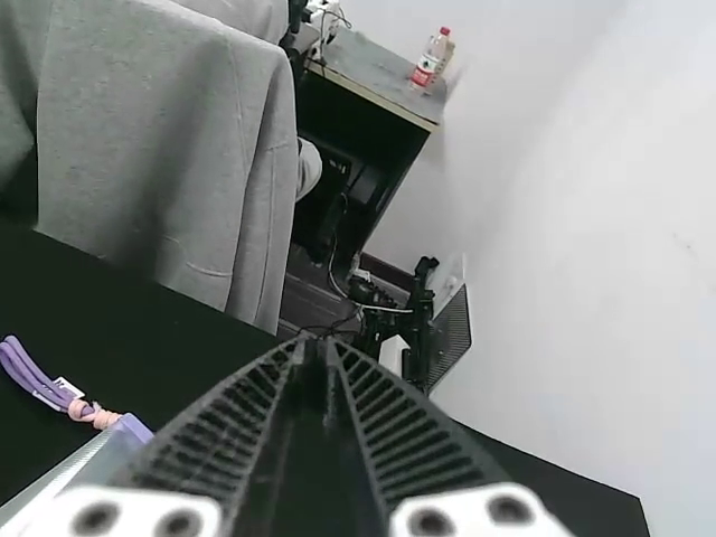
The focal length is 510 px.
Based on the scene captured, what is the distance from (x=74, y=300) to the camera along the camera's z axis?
510 millimetres

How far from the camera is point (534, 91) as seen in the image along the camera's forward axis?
4.940 feet

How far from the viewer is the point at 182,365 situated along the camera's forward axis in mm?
506

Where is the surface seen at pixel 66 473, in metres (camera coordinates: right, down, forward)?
(-0.217, 0.161, 0.386)

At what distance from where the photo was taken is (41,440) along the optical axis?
0.40m

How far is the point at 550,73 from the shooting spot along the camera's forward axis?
1.47 meters

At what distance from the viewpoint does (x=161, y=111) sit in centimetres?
61.9

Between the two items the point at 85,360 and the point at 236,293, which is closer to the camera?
the point at 85,360

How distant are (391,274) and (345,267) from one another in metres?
0.18

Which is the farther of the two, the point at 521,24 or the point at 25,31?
the point at 521,24

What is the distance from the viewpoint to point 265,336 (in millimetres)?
580

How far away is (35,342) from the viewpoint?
46.0 cm

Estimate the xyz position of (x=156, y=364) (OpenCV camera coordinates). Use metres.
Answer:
(-0.190, 0.099, 0.494)

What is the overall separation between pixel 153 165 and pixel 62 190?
0.392ft

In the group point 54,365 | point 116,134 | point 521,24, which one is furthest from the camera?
point 521,24

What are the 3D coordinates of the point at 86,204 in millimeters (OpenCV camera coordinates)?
(-343, -76, 661)

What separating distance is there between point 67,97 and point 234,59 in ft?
0.67

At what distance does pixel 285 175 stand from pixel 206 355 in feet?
0.95

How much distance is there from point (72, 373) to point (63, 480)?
0.10 meters

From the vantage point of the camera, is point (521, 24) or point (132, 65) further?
point (521, 24)

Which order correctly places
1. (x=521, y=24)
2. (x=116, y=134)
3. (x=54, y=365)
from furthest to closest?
(x=521, y=24) > (x=116, y=134) > (x=54, y=365)

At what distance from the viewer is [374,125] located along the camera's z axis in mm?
1556

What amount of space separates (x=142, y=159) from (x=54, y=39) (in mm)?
158
